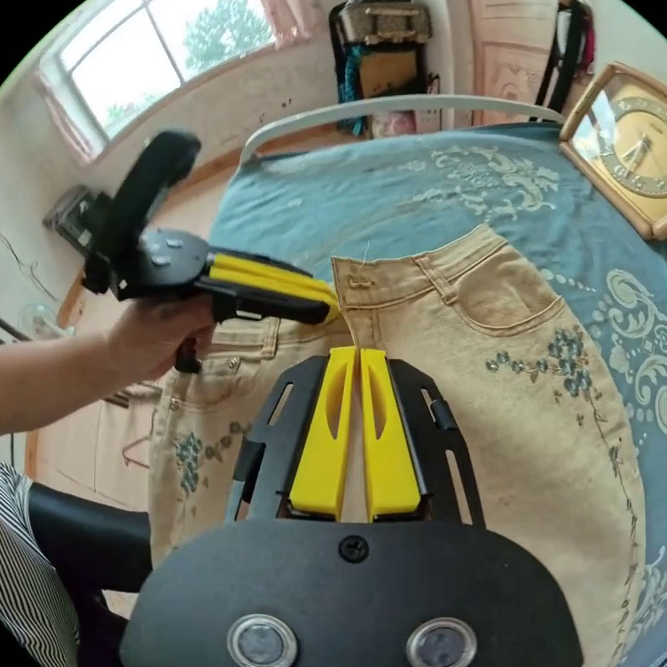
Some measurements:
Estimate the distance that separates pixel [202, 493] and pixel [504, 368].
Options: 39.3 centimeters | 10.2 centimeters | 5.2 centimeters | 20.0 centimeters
39.3 centimeters
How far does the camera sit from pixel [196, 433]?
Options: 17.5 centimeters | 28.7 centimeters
28.7 centimeters
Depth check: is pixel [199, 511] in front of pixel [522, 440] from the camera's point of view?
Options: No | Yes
No
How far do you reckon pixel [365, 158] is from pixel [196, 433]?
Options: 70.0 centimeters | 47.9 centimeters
70.0 centimeters
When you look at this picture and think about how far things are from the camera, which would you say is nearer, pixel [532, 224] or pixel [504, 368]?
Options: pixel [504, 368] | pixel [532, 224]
pixel [504, 368]
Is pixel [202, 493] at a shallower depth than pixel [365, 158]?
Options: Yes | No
Yes
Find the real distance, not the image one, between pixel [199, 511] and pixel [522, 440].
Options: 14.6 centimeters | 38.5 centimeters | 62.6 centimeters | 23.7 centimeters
38.5 centimeters
